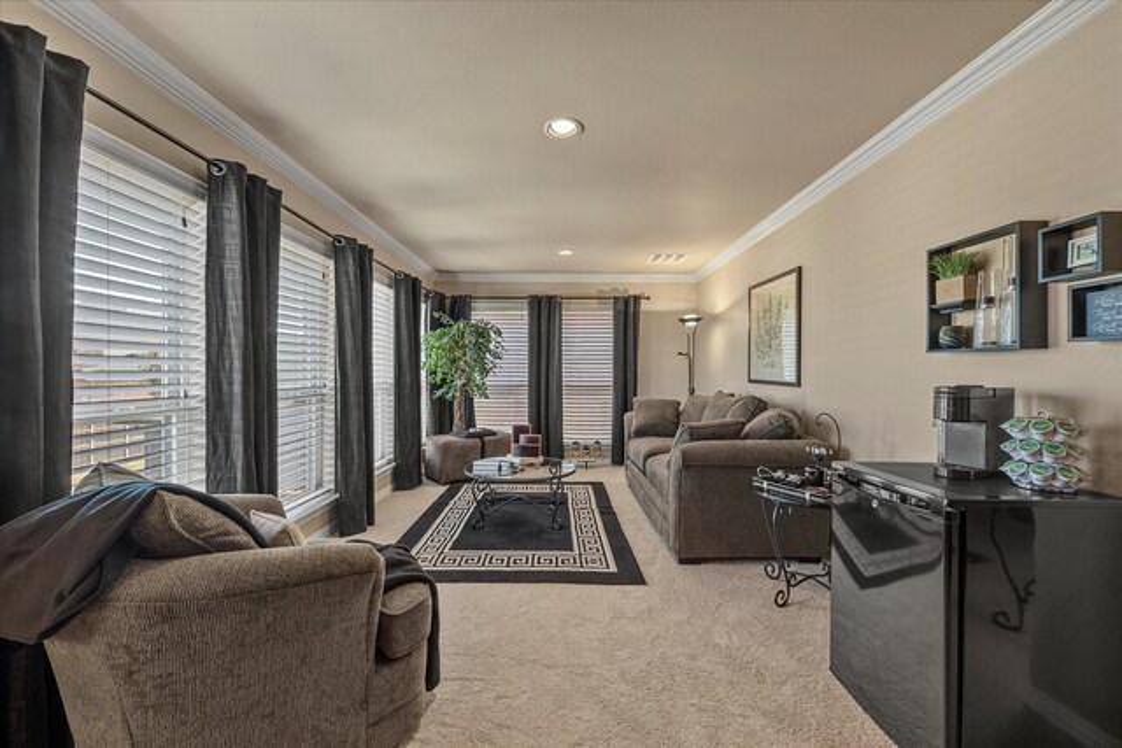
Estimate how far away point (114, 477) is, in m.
1.609
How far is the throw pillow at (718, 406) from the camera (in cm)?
462.1
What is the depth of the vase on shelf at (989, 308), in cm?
209.4
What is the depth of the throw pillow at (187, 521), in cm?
124.2
